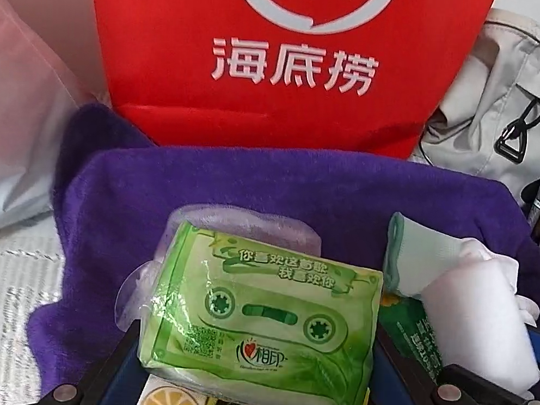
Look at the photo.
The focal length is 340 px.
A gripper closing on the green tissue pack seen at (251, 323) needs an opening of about 5.1 centimeters.
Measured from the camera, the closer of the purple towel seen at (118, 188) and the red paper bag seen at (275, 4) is the red paper bag.
